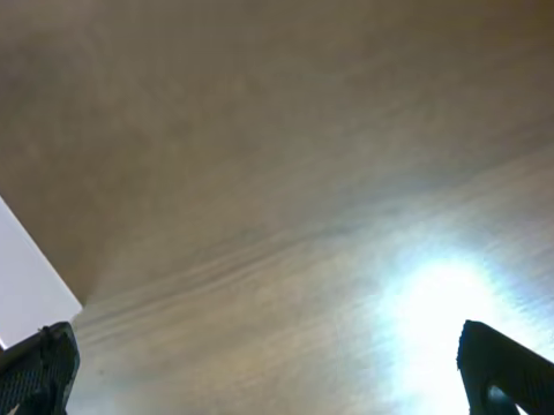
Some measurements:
(1) Point (x=209, y=27) is it farther from camera than point (x=444, y=278)?
Solution: no
(2) Distance of point (x=327, y=211) from the lens? Measure in centimeters.
Solution: 35.7cm
(3) Taking depth into account, what's the distance between point (x=443, y=120) and point (x=209, y=27)? Measure in centimeters.
Solution: 23.1cm
